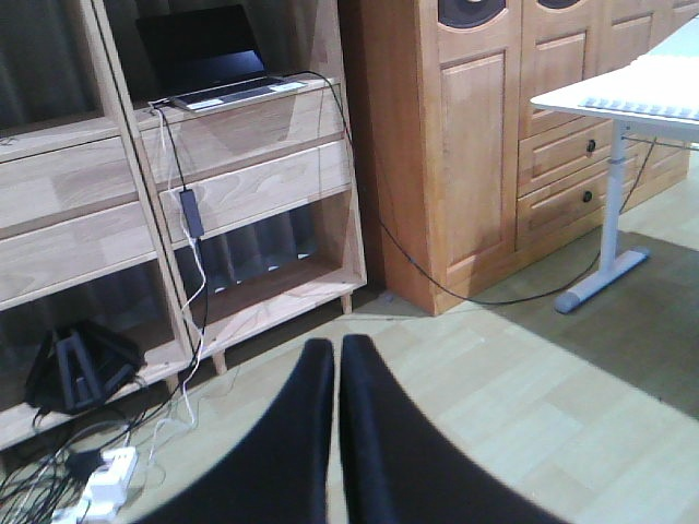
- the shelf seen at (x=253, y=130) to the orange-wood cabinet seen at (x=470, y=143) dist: 0.6 meters
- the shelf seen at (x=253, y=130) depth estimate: 1.4 meters
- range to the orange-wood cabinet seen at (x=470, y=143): 1.6 meters
